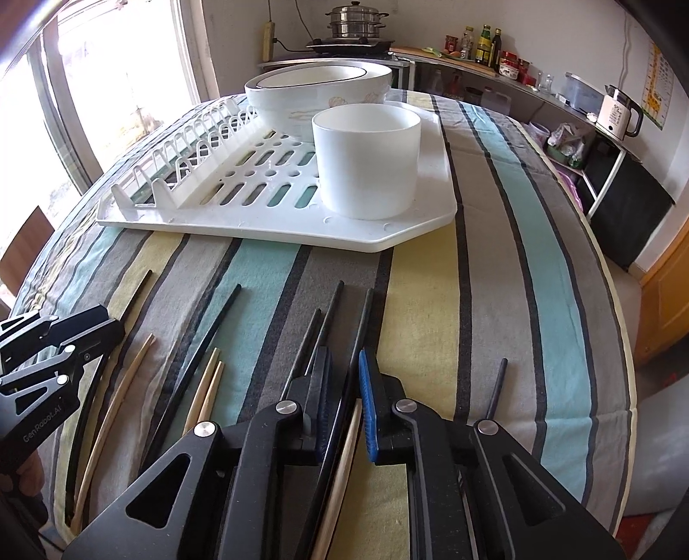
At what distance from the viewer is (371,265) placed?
0.532 feet

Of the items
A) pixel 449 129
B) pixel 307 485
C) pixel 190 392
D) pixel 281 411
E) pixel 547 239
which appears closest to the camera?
pixel 281 411

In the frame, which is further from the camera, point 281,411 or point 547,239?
point 547,239

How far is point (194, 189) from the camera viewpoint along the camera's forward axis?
8.22 inches

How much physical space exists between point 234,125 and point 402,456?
1.375 feet

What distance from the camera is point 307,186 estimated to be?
19.9 cm

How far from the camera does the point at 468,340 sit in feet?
0.438

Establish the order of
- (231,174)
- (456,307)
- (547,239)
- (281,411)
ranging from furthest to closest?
(231,174)
(547,239)
(456,307)
(281,411)

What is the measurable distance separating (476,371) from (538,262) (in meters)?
0.109

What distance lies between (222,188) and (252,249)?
0.085 m

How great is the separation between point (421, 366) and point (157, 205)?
0.249 m

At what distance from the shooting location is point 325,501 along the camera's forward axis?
92 millimetres

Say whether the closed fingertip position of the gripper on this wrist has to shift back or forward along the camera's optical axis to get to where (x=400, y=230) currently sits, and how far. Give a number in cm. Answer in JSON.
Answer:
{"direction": "forward", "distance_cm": 2.4}

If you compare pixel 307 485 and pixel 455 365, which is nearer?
pixel 307 485

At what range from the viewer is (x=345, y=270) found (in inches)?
6.33

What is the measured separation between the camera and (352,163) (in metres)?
0.135

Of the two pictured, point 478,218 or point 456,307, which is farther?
point 478,218

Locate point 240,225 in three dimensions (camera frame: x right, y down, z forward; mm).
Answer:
(-69, -43, 166)

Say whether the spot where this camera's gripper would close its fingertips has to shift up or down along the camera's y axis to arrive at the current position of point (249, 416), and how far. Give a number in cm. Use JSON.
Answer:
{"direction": "down", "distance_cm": 2.6}

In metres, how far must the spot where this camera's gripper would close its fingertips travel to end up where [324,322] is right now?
0.025

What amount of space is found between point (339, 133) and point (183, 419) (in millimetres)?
172

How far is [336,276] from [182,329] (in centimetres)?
10.1

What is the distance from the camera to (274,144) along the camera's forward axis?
256 millimetres

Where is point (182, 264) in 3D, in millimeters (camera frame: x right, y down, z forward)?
(-117, -18, 168)

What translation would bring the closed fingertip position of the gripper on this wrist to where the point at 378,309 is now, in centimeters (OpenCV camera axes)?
(1.9, -2.5, 1.6)

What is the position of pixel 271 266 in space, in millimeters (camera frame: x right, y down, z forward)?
(-45, -14, 164)

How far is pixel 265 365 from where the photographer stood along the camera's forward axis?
0.423ft
